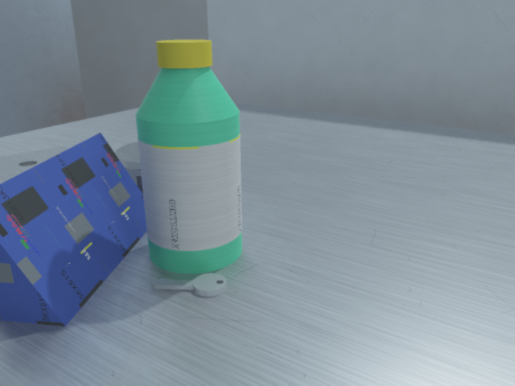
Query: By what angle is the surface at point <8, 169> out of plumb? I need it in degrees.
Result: 90°
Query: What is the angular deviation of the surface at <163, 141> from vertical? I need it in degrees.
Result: 0°
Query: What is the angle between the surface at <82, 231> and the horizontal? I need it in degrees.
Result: 60°
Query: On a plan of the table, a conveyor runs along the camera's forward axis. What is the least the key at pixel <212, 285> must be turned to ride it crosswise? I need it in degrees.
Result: 12°
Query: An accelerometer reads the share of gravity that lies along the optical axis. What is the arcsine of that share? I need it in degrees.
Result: 21°
